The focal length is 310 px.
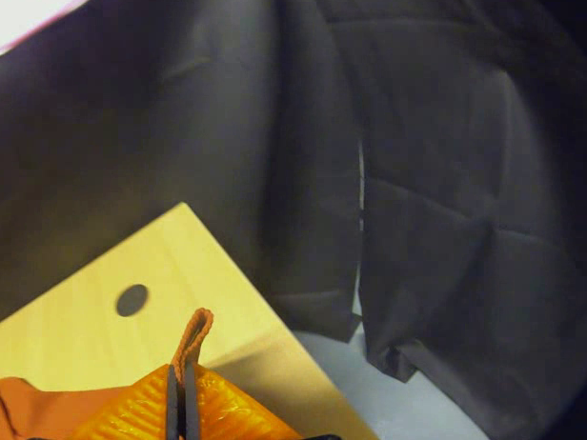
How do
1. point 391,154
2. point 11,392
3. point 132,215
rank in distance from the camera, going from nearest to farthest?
point 11,392 → point 132,215 → point 391,154

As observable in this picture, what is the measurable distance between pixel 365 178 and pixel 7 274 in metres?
0.728

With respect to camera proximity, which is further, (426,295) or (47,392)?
(426,295)

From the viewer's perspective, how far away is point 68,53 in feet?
0.875

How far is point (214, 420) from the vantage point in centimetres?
8.4

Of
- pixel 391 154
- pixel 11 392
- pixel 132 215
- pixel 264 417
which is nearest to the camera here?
pixel 264 417

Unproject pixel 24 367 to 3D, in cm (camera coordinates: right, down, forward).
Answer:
(-36.8, 25.6, 26.6)

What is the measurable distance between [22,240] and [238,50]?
494 millimetres

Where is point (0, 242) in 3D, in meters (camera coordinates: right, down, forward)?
(-0.439, 0.037, 0.307)

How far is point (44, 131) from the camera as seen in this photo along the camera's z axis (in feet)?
0.966

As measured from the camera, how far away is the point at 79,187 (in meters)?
0.366

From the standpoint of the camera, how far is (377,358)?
0.782 m

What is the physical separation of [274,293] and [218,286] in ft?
1.652

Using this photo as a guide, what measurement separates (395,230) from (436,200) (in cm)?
13.5

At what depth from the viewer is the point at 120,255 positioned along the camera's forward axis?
0.423 meters

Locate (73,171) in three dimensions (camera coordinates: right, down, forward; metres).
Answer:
(-0.306, -0.084, 0.349)

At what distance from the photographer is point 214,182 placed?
51.1cm

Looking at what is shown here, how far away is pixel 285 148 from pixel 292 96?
0.111 m

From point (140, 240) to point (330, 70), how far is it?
492 millimetres

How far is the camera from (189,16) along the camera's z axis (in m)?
0.345

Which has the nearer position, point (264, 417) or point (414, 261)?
point (264, 417)

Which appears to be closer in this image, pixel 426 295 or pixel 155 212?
pixel 155 212

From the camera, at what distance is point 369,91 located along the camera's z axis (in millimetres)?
517
